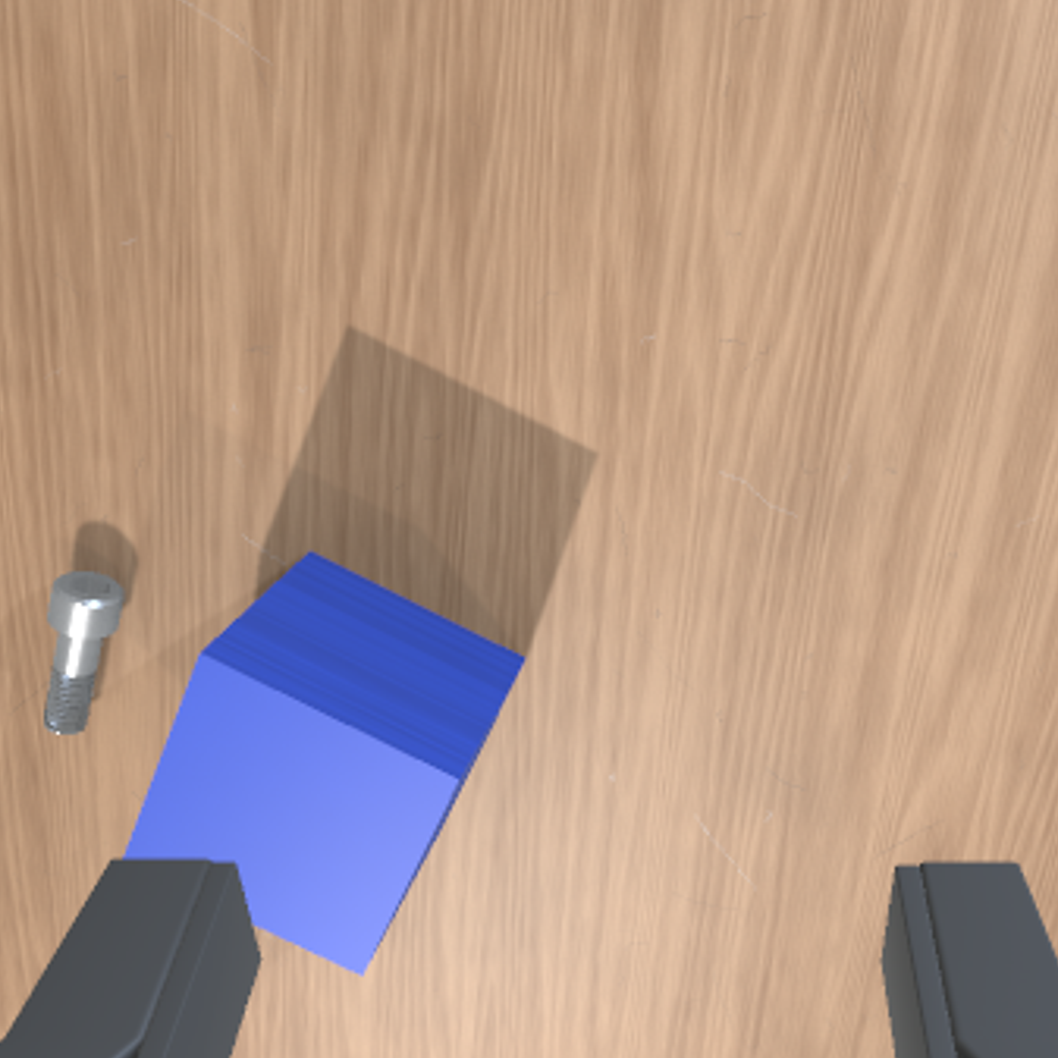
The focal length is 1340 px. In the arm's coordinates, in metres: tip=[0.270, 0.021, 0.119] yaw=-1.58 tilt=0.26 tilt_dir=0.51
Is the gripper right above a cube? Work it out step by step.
Cube: pixel (324, 755)
Where the gripper would land: (732, 437)
Gap right in the picture: about -0.074 m
Gap up in the picture: about -0.053 m
Picture right, in the arm's axes = (cos(yaw), sin(yaw)) = (cos(-1.58), sin(-1.58)) = (-0.009, -1.000)
Picture up, in the arm's axes = (-sin(yaw), cos(yaw)) = (1.000, -0.009)
Move = gap right * picture right + gap up * picture up = -0.074 * (-0.009, -1.000) + (-0.053) * (1.000, -0.009) = (-0.052, 0.074) m
Goal = tip + move = (0.270, 0.021) + (-0.052, 0.074) = (0.218, 0.095) m
Length of the move = sqrt((-0.052)^2 + 0.074^2) = 0.090 m
Lined up (within 0.02 m)? 0.090 >= 0.02, so no
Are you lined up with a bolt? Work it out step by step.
Bolt: pixel (80, 645)
Where the gripper would land: (732, 437)
Gap right in the picture: about -0.151 m
Gap up in the picture: about -0.053 m
Picture right, in the arm's axes = (cos(yaw), sin(yaw)) = (cos(-1.58), sin(-1.58)) = (-0.009, -1.000)
Picture up, in the arm's axes = (-sin(yaw), cos(yaw)) = (1.000, -0.009)
Move = gap right * picture right + gap up * picture up = -0.151 * (-0.009, -1.000) + (-0.053) * (1.000, -0.009) = (-0.052, 0.151) m
Goal = tip + move = (0.270, 0.021) + (-0.052, 0.151) = (0.218, 0.172) m
Length of the move = sqrt((-0.052)^2 + 0.151^2) = 0.160 m
Lined up (within 0.02 m)? 0.160 >= 0.02, so no
